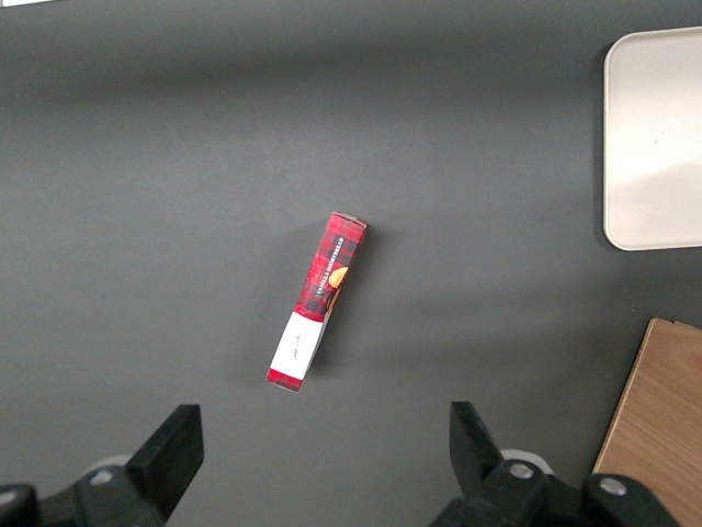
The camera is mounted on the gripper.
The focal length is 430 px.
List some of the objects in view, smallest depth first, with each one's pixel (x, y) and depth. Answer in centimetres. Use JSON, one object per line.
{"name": "red and white box", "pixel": [299, 342], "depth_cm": 49.0}
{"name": "white plastic tray", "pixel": [653, 80], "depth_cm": 51.9}

